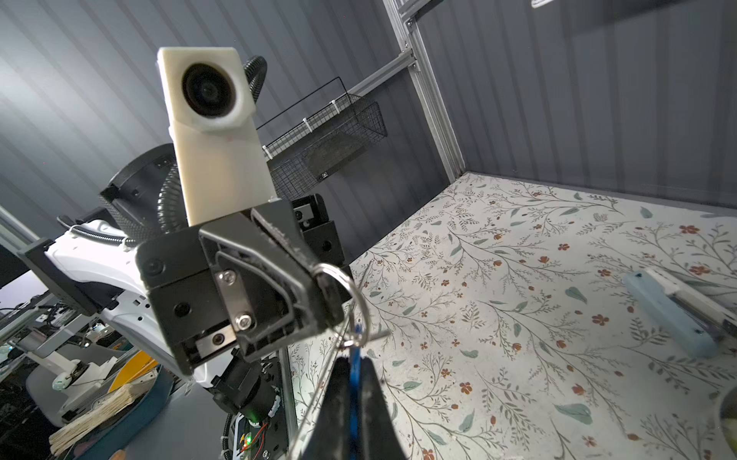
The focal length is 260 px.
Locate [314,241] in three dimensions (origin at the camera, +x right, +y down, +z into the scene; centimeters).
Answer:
(-2.6, 1.0, 16.5)

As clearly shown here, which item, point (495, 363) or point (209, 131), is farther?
point (495, 363)

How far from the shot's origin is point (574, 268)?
420mm

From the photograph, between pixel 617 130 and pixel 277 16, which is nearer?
pixel 617 130

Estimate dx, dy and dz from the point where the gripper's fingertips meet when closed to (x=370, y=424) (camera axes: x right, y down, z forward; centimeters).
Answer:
(0.5, -0.3, -3.0)

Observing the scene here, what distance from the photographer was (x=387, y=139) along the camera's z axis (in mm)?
798

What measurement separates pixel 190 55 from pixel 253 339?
0.386 ft

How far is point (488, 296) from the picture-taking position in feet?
1.514

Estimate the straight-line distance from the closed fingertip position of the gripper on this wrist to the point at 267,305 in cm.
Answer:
5.2

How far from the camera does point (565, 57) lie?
458 mm

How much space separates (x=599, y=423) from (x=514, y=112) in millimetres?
564

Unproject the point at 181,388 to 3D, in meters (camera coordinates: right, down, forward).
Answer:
(-0.486, 0.434, 0.724)

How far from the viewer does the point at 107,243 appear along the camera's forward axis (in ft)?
1.032

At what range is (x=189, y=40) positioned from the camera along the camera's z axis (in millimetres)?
578

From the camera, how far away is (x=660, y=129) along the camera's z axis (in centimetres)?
40.7

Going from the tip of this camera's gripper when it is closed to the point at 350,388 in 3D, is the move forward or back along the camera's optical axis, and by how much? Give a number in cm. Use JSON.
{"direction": "back", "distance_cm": 1.8}

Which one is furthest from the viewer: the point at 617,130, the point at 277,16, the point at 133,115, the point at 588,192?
the point at 277,16

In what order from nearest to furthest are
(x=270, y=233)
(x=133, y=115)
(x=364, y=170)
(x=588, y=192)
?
(x=270, y=233)
(x=588, y=192)
(x=133, y=115)
(x=364, y=170)

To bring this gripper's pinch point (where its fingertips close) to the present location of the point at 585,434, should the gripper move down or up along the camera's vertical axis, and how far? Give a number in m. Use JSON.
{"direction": "down", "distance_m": 0.163}

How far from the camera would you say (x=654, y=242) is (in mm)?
389

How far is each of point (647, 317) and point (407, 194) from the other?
2.012 feet

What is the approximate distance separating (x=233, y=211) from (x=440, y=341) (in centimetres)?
42.1

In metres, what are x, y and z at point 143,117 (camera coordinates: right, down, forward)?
(-0.478, -0.227, 0.584)

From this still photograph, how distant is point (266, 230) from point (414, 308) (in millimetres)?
475

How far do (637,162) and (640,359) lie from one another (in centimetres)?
33.8

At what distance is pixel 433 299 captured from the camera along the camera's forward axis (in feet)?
1.705

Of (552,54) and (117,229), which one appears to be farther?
(552,54)
